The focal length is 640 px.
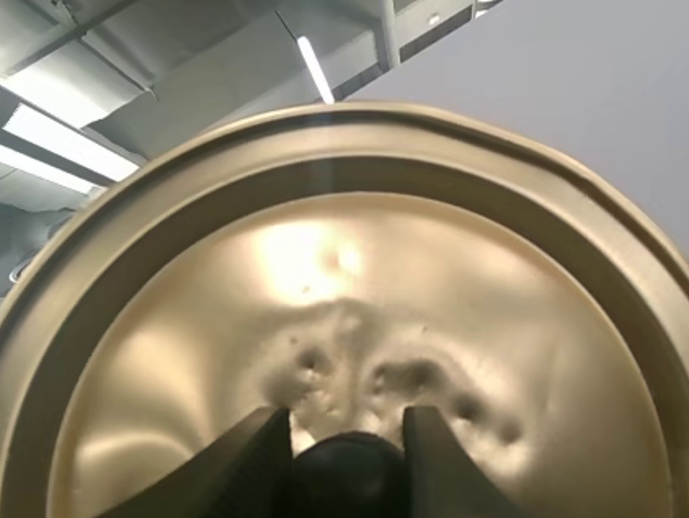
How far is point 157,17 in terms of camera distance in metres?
1.501

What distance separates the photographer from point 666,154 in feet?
1.200

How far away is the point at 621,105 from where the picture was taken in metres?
0.380

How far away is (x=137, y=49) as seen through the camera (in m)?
1.584

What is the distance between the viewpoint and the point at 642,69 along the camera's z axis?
380 millimetres

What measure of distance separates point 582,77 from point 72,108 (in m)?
1.570

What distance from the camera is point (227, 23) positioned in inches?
64.11

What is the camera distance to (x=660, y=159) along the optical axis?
36.6cm

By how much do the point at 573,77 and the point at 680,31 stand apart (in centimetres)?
7.2

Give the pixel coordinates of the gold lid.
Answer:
[373, 294]

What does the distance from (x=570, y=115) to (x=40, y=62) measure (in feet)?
4.661

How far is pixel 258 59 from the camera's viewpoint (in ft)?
6.106

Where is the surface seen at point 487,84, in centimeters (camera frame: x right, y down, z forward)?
(9.0, -11.0, 39.4)

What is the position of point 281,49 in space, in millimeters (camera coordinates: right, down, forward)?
(-173, -591, 1841)
